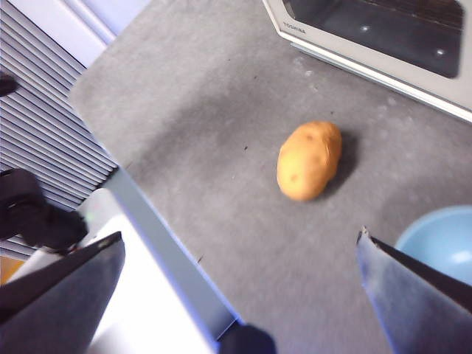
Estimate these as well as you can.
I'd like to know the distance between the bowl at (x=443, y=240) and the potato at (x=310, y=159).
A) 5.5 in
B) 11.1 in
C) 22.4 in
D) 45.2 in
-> A)
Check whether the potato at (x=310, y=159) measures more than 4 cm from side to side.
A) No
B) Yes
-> B)
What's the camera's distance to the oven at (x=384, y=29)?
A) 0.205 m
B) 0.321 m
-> B)
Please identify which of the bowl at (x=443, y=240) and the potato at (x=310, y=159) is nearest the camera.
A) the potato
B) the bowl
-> B)
